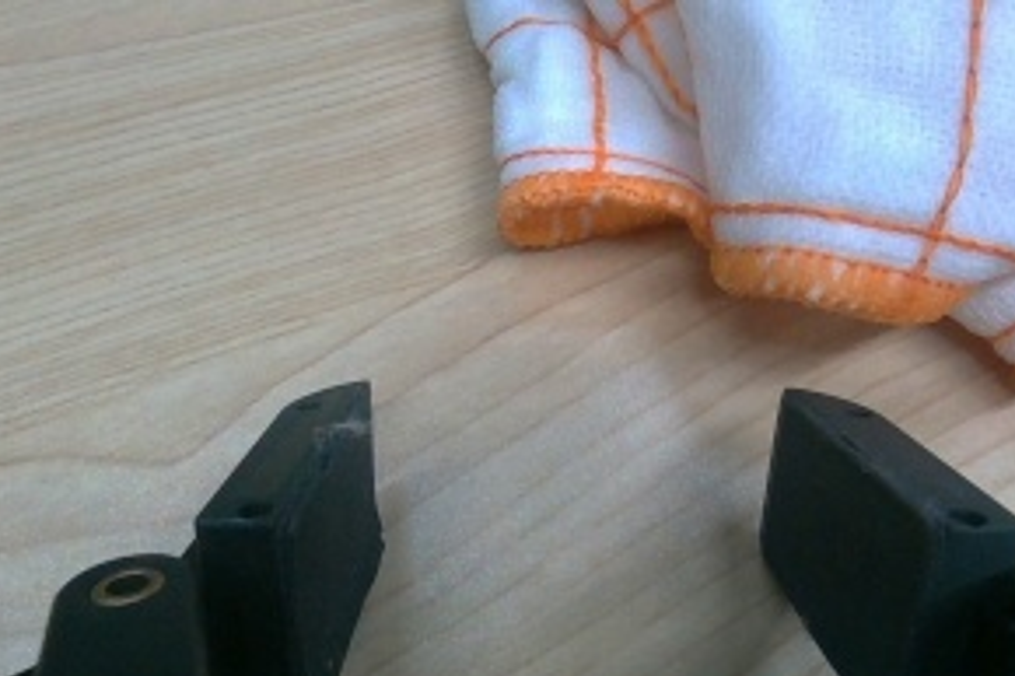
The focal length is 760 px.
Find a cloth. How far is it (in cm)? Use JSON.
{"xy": [922, 162], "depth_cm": 9.6}
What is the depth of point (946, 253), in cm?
9.8
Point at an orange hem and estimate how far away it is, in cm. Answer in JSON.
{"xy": [876, 292], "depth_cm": 9.9}
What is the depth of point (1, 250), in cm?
13.2
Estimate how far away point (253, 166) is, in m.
0.142
